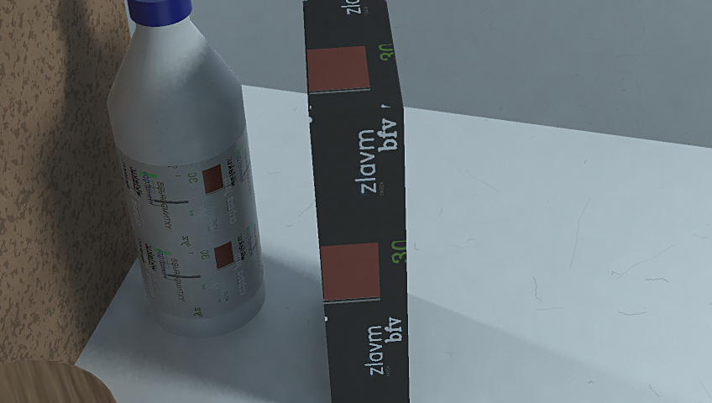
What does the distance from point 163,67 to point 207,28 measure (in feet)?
1.807

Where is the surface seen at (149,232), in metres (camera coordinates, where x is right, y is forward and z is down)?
(-0.108, 0.628, 0.016)

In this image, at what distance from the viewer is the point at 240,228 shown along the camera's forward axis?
0.636 metres

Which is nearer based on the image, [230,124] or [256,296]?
[230,124]

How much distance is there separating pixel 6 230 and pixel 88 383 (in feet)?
0.402

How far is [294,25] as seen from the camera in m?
1.084

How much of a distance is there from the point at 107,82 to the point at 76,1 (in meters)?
0.059

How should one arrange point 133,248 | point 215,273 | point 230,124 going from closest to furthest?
1. point 230,124
2. point 215,273
3. point 133,248

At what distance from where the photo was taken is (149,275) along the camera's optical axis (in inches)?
25.69

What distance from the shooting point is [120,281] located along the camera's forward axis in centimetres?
70.3

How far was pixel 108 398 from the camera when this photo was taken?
468 mm

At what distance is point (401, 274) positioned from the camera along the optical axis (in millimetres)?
558

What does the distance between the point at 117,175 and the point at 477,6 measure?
438 mm

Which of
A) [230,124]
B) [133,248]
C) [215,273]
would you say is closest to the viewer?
[230,124]

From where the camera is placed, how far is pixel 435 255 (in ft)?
2.341

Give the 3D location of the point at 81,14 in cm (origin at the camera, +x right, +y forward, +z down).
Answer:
(-14.0, 61.3, -9.5)

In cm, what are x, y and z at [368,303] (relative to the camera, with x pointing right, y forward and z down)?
(0.6, 56.8, 4.8)

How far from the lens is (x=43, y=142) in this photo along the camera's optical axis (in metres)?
0.590

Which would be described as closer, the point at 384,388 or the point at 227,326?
the point at 384,388

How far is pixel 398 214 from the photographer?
53.5 cm

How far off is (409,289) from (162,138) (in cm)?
18.4

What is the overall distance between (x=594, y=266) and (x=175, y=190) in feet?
0.832

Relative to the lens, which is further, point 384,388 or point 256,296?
point 256,296
